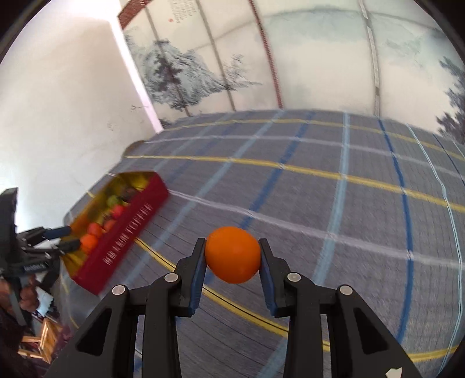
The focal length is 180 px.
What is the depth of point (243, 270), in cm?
9.5
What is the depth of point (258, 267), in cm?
10.2
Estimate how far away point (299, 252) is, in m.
0.166
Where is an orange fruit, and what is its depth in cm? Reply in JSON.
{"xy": [233, 253], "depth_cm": 9.6}
